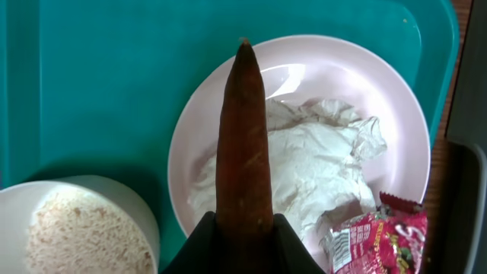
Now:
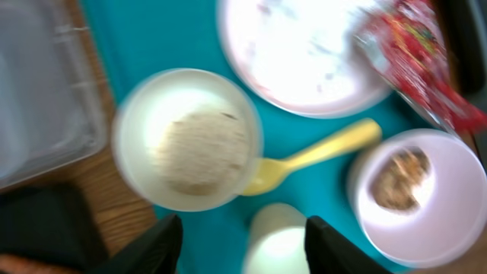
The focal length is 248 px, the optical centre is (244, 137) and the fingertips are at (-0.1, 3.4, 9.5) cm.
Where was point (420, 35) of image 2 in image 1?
[401, 254]
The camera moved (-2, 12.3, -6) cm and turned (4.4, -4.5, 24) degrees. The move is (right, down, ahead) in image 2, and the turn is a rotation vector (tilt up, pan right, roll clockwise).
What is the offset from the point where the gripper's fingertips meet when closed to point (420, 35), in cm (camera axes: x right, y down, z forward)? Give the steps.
Same point in image 1: (401, 254)
Lens distortion: small
Corrected for the turn = (401, 254) rotated by (-4.4, 4.5, -24) degrees = (477, 199)
Shift in y = 199 - 35 = 164 px
Pixels from centre = 199 - 137 = 62 px
Depth = (focal length · move down - pixels from centre · move ahead) / shift = (248 · 12.3 - 62 · (-6)) / 164 = (3050.4 - (-372)) / 164 = 3422.4 / 164 = 20.9 cm
Right of the camera ≈ 15.1 cm
Down from the camera ≈ -8.8 cm
Offset = (right, down, depth) - fingertips = (15.1, -8.8, 20.9) - (-0.1, 3.4, 9.5) = (15.2, -12.2, 11.4) cm
Would the fingertips close on that exact spot? no
